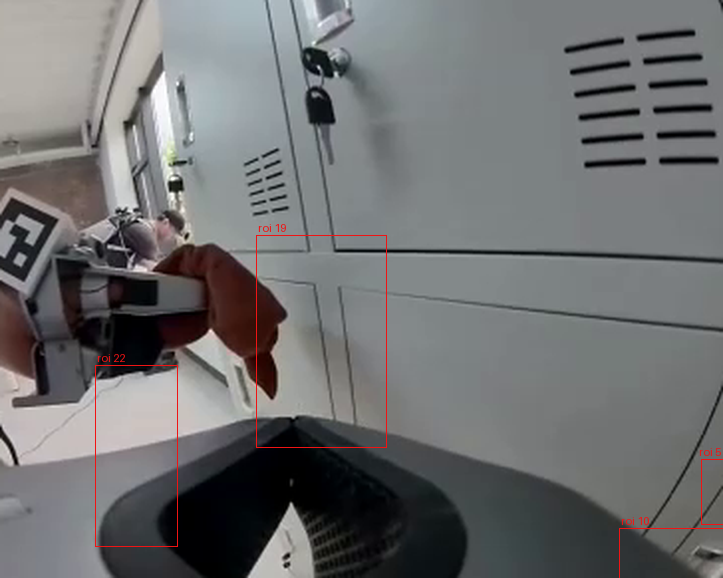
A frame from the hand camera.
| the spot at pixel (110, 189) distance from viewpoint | 3014 millimeters |
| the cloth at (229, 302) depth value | 210 millimeters |
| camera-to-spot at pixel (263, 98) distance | 228 millimeters |
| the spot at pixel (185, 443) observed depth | 73 millimeters |
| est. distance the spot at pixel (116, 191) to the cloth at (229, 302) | 4137 millimeters |
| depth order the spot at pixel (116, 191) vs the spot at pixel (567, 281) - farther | The spot at pixel (116, 191) |
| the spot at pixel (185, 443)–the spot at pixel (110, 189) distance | 4621 millimeters |
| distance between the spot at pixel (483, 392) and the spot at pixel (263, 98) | 288 millimeters |
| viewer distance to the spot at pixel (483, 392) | 187 millimeters |
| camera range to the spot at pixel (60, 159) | 2689 millimeters |
